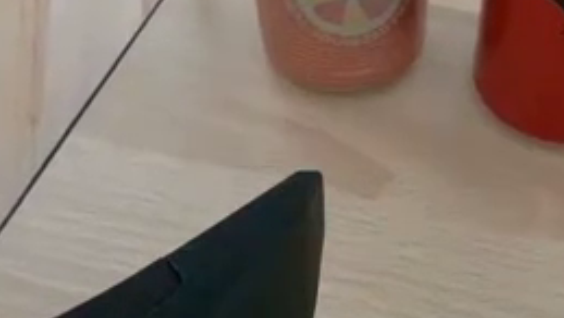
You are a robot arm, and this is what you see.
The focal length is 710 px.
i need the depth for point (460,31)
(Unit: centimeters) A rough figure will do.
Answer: 29 centimeters
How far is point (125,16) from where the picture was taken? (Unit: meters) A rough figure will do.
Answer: 0.38 meters
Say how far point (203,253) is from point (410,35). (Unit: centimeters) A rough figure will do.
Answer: 19 centimeters
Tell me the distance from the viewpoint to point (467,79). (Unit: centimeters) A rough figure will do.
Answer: 27 centimeters
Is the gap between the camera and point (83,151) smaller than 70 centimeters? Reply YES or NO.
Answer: YES
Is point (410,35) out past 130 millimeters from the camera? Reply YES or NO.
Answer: YES
